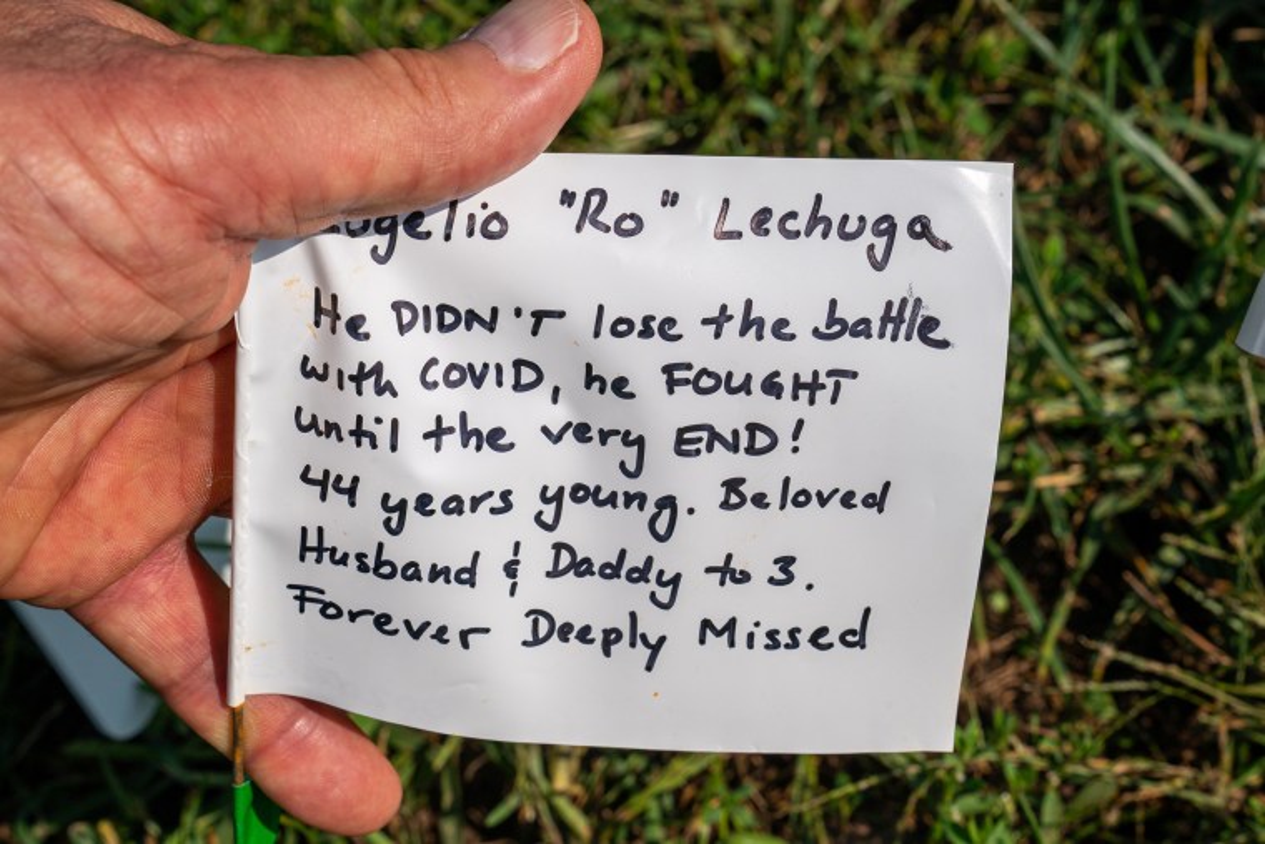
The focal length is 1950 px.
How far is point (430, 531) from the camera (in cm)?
32.1
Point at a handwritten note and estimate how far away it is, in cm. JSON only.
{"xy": [630, 455], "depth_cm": 31.8}
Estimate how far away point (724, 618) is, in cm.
32.5
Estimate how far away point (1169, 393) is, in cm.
39.0
